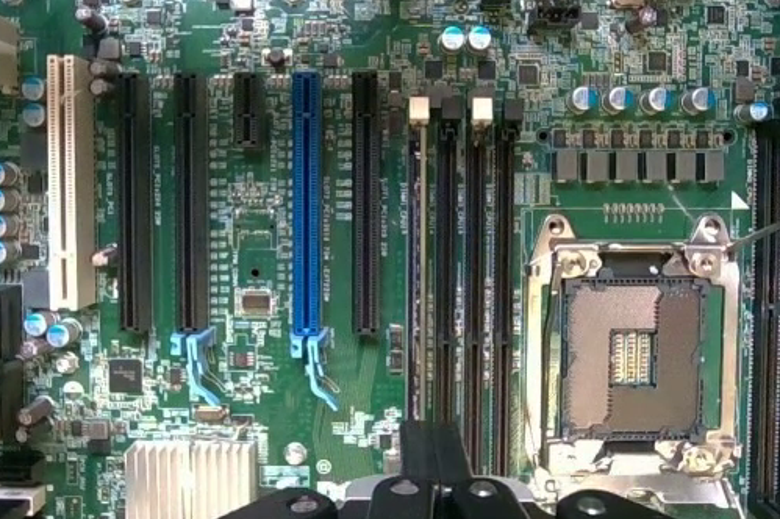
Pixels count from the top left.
- required jaw opening for the CPU socket: 0.078 m
- camera-to-CPU socket distance: 0.221 m
